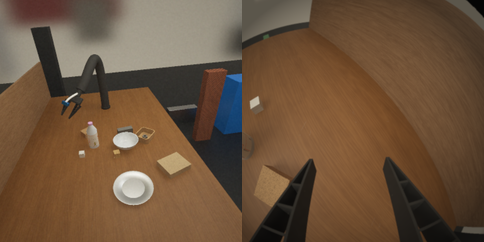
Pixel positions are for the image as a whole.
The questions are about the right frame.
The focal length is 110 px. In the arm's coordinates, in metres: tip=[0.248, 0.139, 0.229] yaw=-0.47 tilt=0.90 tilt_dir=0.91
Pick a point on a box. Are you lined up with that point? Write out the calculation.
Box: pixel (271, 184)
Going straight down, the gripper lands at: (332, 169)
Gap right in the picture: about -0.131 m
Gap up in the picture: about -0.044 m
Picture right, in the arm's axes = (cos(yaw), sin(yaw)) = (cos(-0.47), sin(-0.47)) = (0.892, -0.453)
Picture up, in the arm's axes = (-sin(yaw), cos(yaw)) = (0.453, 0.892)
Move = gap right * picture right + gap up * picture up = -0.131 * (0.892, -0.453) + (-0.044) * (0.453, 0.892) = (-0.137, 0.020) m
Goal = tip + move = (0.248, 0.139) + (-0.137, 0.020) = (0.111, 0.159) m
Distance to move = sqrt((-0.137)^2 + 0.020^2) = 0.138 m
Lined up (within 0.02 m)? 0.138 >= 0.02, so no
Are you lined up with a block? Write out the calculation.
Block: pixel (256, 105)
Going straight down, the gripper lands at: (332, 169)
Gap right in the picture: about -0.229 m
Gap up in the picture: about 0.143 m
Picture right, in the arm's axes = (cos(yaw), sin(yaw)) = (cos(-0.47), sin(-0.47)) = (0.892, -0.453)
Picture up, in the arm's axes = (-sin(yaw), cos(yaw)) = (0.453, 0.892)
Move = gap right * picture right + gap up * picture up = -0.229 * (0.892, -0.453) + 0.143 * (0.453, 0.892) = (-0.139, 0.231) m
Goal = tip + move = (0.248, 0.139) + (-0.139, 0.231) = (0.109, 0.370) m
Distance to move = sqrt((-0.139)^2 + 0.231^2) = 0.270 m
Lined up (within 0.02 m)? 0.270 >= 0.02, so no
